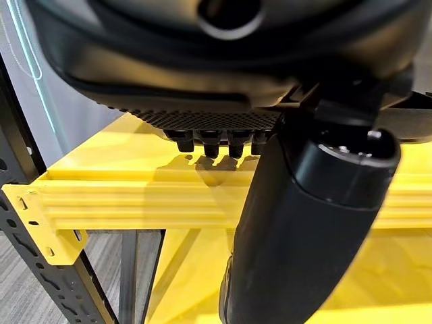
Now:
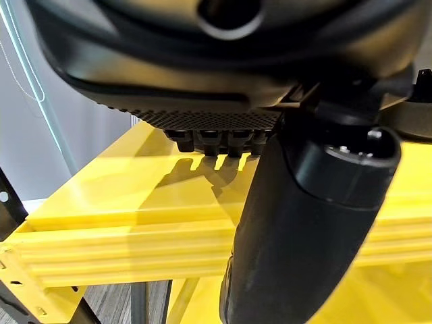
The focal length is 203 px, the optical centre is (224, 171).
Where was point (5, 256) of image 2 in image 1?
[28, 198]
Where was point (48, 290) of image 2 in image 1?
[59, 232]
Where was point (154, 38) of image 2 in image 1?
on the gripper
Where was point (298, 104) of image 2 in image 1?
on the gripper
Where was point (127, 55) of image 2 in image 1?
on the gripper
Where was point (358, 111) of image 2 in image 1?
on the gripper
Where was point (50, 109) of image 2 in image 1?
[47, 88]
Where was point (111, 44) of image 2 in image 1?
on the gripper
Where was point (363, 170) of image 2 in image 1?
on the gripper
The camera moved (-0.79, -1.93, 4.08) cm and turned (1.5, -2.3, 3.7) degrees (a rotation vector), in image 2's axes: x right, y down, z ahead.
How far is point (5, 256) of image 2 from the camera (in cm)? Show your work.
In image 1: (28, 198)
Lens distortion: too large to triangulate
Depth by eye ≈ 13.1 cm
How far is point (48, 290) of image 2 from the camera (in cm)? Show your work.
In image 1: (59, 232)
Lens distortion: small
Corrected for the turn = (59, 232) rotated by (-1.5, 2.3, -3.7) degrees = (75, 246)
Shift in y = 246 - 290 = -44 px
Pixels from centre = 246 - 171 = 75 px
Depth = (focal length · move down - pixels from centre · move ahead) / shift = (203 · (-1.93) - 75 · 4.08) / (-44) = (-391.79 - 306) / (-44) = -697.79 / (-44) = 15.9 cm
